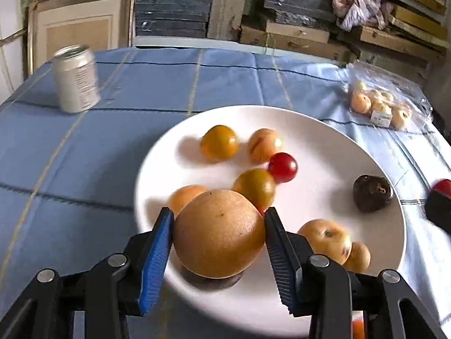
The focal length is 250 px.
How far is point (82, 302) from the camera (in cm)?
6.2
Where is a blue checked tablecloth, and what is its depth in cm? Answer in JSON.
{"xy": [64, 165], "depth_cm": 24.4}
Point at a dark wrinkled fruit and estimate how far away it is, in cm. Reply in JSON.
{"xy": [372, 192], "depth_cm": 21.2}
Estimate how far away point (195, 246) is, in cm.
10.3
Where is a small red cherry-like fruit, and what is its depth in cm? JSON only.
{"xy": [282, 167], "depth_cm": 23.6}
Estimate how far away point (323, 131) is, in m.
0.291
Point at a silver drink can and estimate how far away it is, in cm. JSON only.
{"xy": [75, 78], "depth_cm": 28.3}
